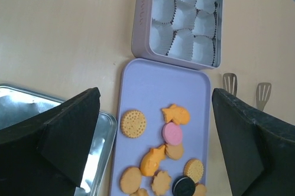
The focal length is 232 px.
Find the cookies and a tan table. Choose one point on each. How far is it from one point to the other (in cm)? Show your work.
Cookies: at (154, 160), depth ≈ 41.3 cm
Tan table: at (51, 11), depth ≈ 34.7 cm
Difference in the image plane ≈ 29.5 cm
Depth difference = 41.3 - 34.7 = 6.6 cm
Total distance = √(difference in the image plane² + depth difference²) = √(29.5² + 6.6²) = 30.2 cm
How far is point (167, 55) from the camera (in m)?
0.433
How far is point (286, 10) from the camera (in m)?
0.840
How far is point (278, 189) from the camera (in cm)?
6.7
